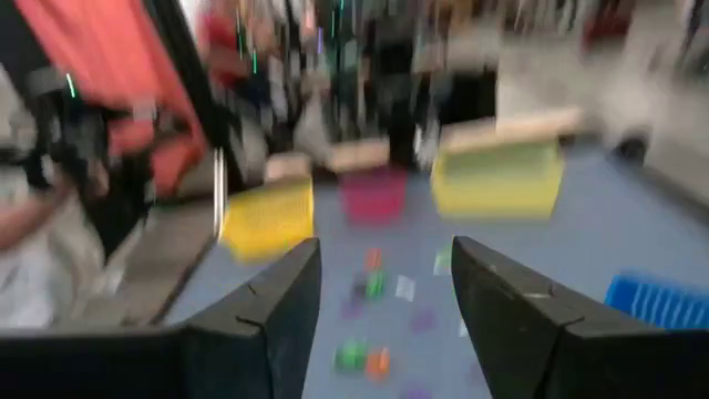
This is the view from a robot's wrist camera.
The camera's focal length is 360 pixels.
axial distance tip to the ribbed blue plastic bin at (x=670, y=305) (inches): 6.5
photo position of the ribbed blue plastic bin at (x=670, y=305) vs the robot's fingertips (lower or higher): lower
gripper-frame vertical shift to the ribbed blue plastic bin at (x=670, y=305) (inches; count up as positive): -5.5
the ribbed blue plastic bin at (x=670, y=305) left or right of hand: right
